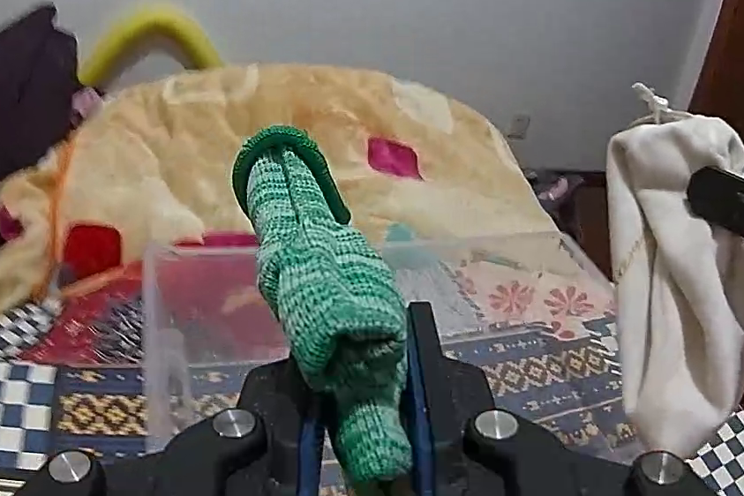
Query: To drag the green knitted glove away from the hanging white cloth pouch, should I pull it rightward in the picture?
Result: no
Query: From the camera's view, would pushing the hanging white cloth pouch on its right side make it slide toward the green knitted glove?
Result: yes
